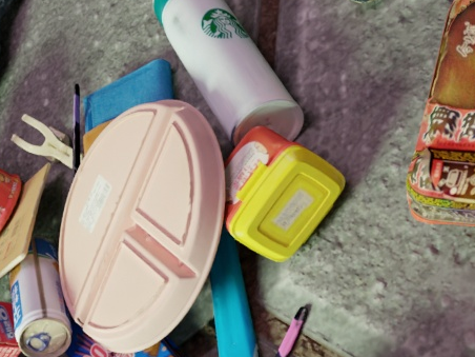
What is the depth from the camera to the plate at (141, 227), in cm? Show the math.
Edge pixels: (173, 100), (109, 350)
Real size across the line of sight ≈ 22.8 cm
Size in the image = sqrt((173 - 109)^2 + (350 - 100)^2) = 258 px
Focal length ≈ 960 px
Distance = focal length * real size / size in the image = 960 * 22.8 / 258 = 84.8 cm
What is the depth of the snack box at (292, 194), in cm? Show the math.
Edge pixels: (302, 147), (240, 243)
Real size across the line of sight ≈ 9.4 cm
Size in the image = sqrt((302 - 240)^2 + (243 - 147)^2) = 114 px
Distance = focal length * real size / size in the image = 960 * 9.4 / 114 = 79.2 cm
